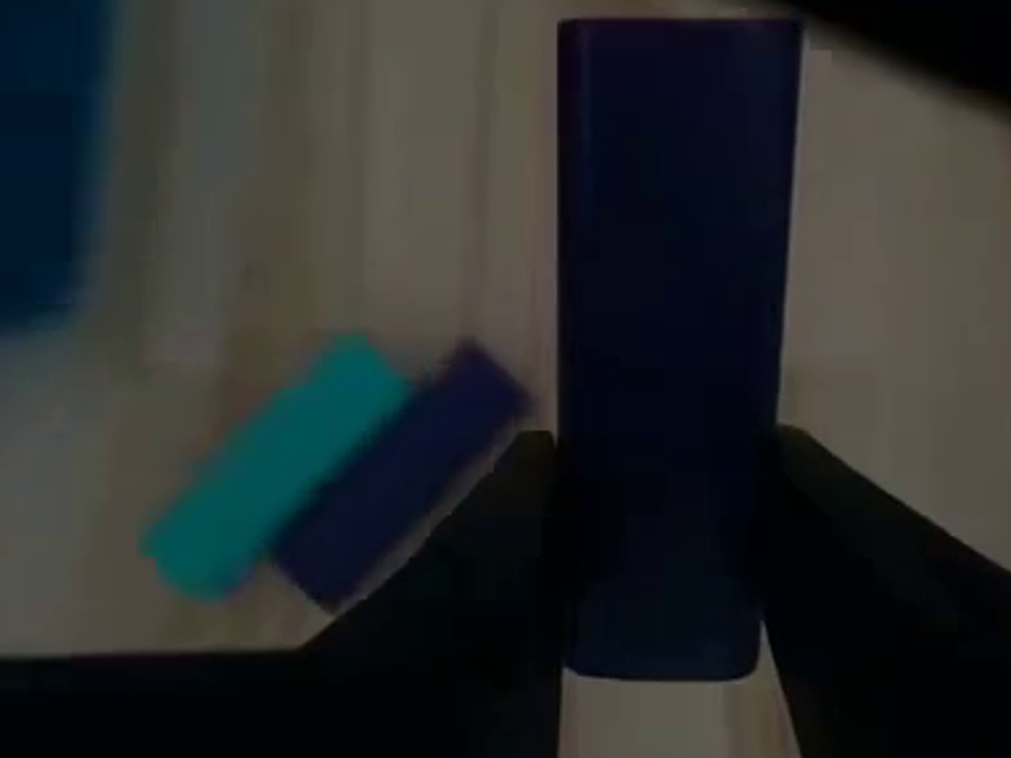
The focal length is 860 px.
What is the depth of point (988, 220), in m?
0.261
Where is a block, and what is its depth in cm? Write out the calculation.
Location: (289, 450)
Edge pixels: (169, 581), (376, 352)
Apparent span = √((376 − 169)² + (581 − 352)²) = 309 px
Real span ≈ 7.8 cm
Distance from the camera = focal length × real span ÷ apparent span = 860 × 7.8 ÷ 309 = 21.7 cm
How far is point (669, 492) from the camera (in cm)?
9.8
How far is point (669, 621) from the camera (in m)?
0.101
